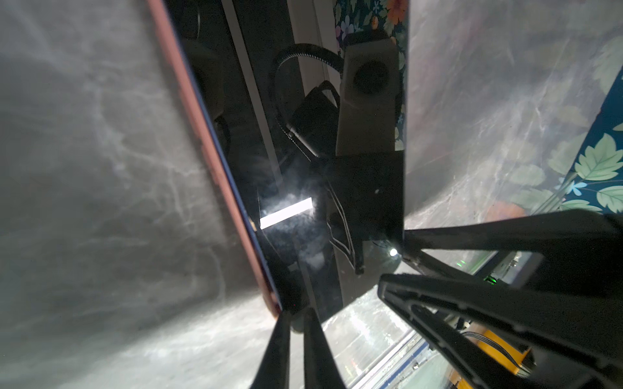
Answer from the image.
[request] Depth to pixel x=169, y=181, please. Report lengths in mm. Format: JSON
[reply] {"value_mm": 64}
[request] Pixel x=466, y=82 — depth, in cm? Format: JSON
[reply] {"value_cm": 12.1}
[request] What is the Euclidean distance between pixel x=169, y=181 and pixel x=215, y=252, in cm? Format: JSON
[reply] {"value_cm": 3.0}
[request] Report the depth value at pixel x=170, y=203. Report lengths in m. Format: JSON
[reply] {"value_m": 0.067}
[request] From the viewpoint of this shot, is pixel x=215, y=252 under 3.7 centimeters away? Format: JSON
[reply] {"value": false}
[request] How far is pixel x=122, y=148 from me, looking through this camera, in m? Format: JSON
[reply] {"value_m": 0.055}
